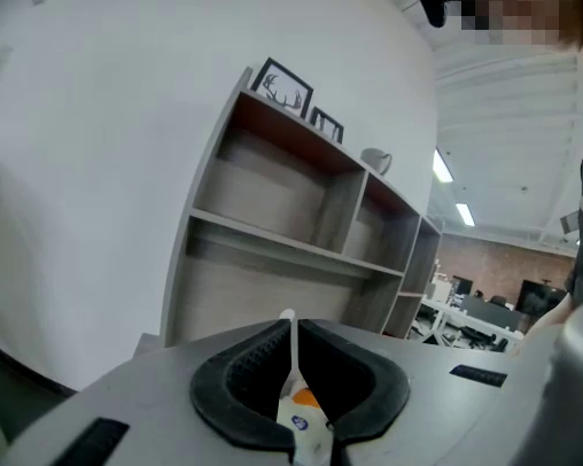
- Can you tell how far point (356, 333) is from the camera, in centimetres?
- about 8.6 cm
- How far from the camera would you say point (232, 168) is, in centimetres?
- about 36.7 cm
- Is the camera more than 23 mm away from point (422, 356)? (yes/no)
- yes
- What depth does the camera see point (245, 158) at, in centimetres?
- about 37.7 cm
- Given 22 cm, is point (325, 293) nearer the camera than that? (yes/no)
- no
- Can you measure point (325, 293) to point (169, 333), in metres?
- about 0.441 m
